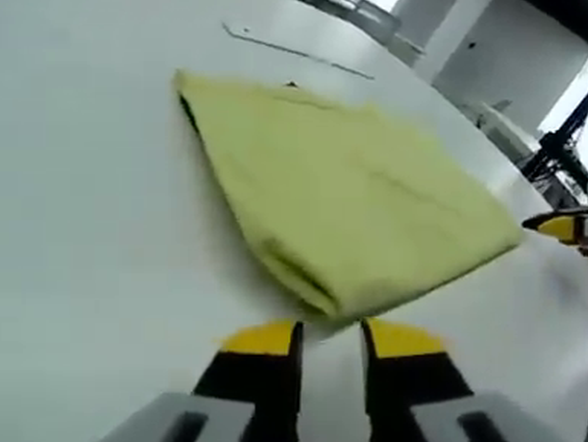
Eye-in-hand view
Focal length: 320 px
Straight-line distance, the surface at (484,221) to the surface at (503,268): 71 millimetres.
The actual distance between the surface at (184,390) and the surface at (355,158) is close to 224 millimetres.
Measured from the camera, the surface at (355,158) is 268 millimetres away.
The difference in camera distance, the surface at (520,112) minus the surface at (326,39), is 3182 millimetres.
